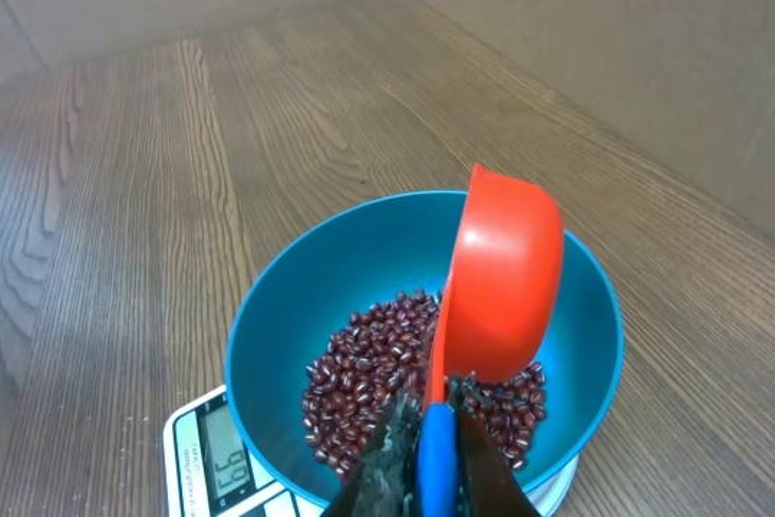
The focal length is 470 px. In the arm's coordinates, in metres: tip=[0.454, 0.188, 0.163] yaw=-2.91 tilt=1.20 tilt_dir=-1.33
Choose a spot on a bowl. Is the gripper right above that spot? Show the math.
Bowl: pixel (373, 253)
Spot straight below the gripper: below the image
Error right in the image ≈ -0.046 m
Error up in the image ≈ 0.151 m
Image right, in the arm's axes = (cos(yaw), sin(yaw)) = (cos(-2.91), sin(-2.91)) = (-0.973, -0.230)
Image up, in the arm's axes = (-sin(yaw), cos(yaw)) = (0.230, -0.973)
Move = error right × image right + error up × image up = -0.046 × (-0.973, -0.230) + 0.151 × (0.230, -0.973) = (0.079, -0.136) m
Goal = tip + move = (0.454, 0.188) + (0.079, -0.136) = (0.533, 0.052) m
Length of the move = √(0.079² + (-0.136)²) = 0.157 m
Lined up (within 0.02 m)? 0.157 ≥ 0.02, so no
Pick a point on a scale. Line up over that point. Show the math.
Scale: pixel (221, 483)
Spot straight below the gripper: below the image
Error right in the image ≈ -0.121 m
Error up in the image ≈ 0.042 m
Image right, in the arm's axes = (cos(yaw), sin(yaw)) = (cos(-2.91), sin(-2.91)) = (-0.973, -0.230)
Image up, in the arm's axes = (-sin(yaw), cos(yaw)) = (0.230, -0.973)
Move = error right × image right + error up × image up = -0.121 × (-0.973, -0.230) + 0.042 × (0.230, -0.973) = (0.127, -0.013) m
Goal = tip + move = (0.454, 0.188) + (0.127, -0.013) = (0.581, 0.175) m
Length of the move = √(0.127² + (-0.013)²) = 0.128 m
Lined up to begin with (within 0.02 m)? 0.128 ≥ 0.02, so no
